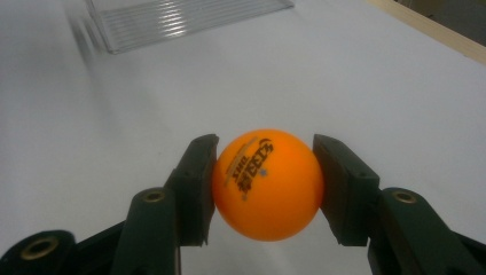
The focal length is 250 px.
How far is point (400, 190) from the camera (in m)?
0.069
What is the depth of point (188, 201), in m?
0.071
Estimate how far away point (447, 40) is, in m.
0.349
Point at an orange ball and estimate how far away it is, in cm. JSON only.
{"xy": [267, 173], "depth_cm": 7.4}
